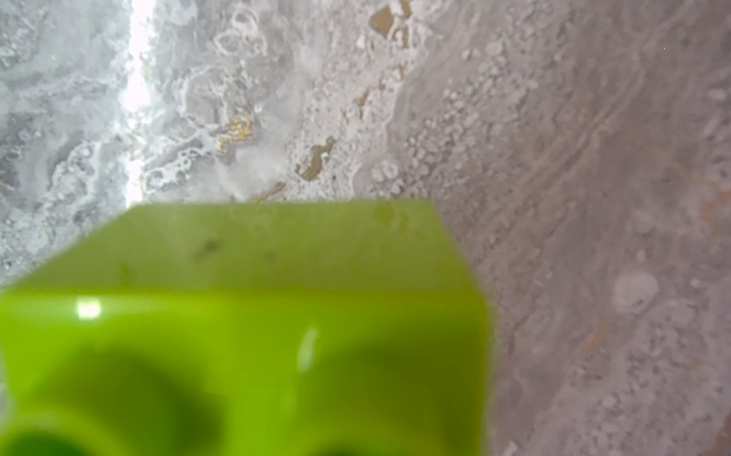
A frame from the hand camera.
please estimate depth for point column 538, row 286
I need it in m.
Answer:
Point column 538, row 286 sits about 0.112 m away.
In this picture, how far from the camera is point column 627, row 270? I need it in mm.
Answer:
About 112 mm from the camera.
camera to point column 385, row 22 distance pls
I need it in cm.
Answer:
9.0 cm from the camera.
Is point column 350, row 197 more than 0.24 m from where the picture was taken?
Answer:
No.
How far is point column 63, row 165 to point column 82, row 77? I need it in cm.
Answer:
Around 2.2 cm.
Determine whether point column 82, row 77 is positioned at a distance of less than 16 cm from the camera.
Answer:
Yes.
